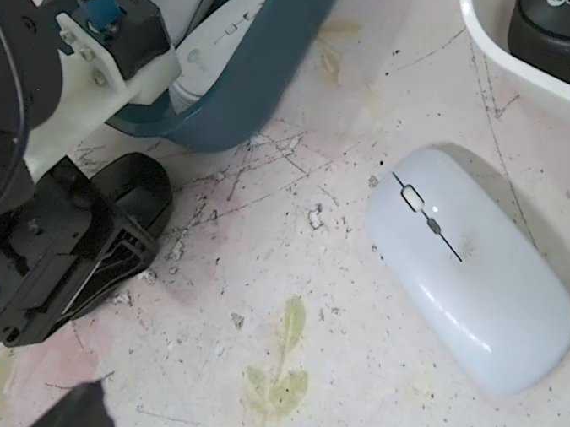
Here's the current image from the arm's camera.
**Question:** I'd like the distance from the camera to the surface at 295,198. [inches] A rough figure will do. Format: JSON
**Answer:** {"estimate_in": 13}

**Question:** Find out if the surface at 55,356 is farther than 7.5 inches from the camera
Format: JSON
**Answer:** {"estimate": true}

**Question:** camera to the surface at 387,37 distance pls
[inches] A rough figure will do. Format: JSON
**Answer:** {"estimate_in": 13}

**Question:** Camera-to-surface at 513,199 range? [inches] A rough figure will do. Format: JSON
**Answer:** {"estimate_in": 11}

